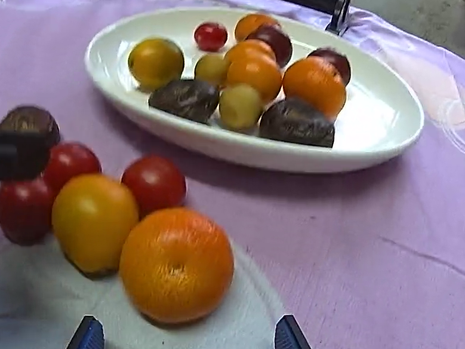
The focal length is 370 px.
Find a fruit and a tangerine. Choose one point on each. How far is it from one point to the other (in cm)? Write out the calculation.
Fruit: at (176, 266), depth ≈ 12.9 cm
Tangerine: at (313, 80), depth ≈ 21.4 cm
Offset in the image plane ≈ 13.7 cm
Depth offset = 21.4 − 12.9 = 8.5 cm
Total distance = √(offset in the image plane² + depth offset²) = √(13.7² + 8.5²) = 16.1 cm
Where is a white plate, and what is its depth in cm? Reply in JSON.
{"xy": [379, 121], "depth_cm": 24.7}
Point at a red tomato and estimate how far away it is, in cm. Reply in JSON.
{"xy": [157, 186], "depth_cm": 16.5}
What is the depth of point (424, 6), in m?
0.736
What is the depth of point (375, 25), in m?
0.450
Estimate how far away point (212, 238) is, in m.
0.136
